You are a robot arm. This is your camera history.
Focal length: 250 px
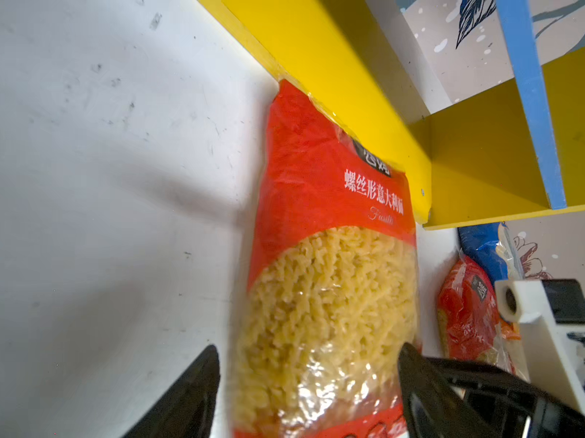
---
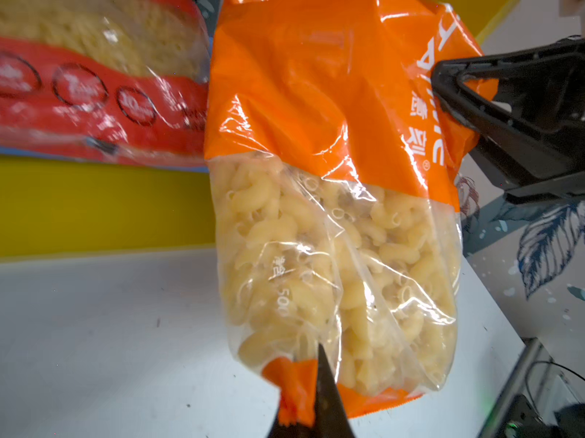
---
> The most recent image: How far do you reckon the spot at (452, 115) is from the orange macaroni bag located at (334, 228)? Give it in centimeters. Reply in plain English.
The real-world distance between the spot at (452, 115) and the orange macaroni bag located at (334, 228) is approximately 9.8 centimetres.
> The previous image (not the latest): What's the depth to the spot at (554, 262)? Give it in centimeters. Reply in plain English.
Looking through the camera, the spot at (554, 262) is about 59.2 centimetres away.
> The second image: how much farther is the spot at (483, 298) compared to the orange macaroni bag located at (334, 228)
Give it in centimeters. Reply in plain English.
The front-to-back separation from the orange macaroni bag located at (334, 228) back to the spot at (483, 298) is 43.0 centimetres.
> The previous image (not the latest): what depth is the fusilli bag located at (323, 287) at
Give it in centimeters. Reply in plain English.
The estimated depth of the fusilli bag located at (323, 287) from the camera is 13.9 centimetres.
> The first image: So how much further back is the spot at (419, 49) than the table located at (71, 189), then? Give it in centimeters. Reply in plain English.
Subtracting the depth of the table located at (71, 189) from that of the spot at (419, 49) gives 35.9 centimetres.
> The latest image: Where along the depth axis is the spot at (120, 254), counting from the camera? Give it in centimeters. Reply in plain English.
Relative to the camera, the spot at (120, 254) sits at a depth of 27.2 centimetres.
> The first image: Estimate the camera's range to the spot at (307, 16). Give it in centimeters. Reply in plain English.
The image puts the spot at (307, 16) at a depth of 21.4 centimetres.
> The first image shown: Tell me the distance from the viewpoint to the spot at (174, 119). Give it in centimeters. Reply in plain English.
The spot at (174, 119) has a depth from the camera of 13.8 centimetres.
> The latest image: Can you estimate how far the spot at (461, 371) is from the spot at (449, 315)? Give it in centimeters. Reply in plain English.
Straight-line distance, the spot at (449, 315) to the spot at (461, 371): 37.4 centimetres.
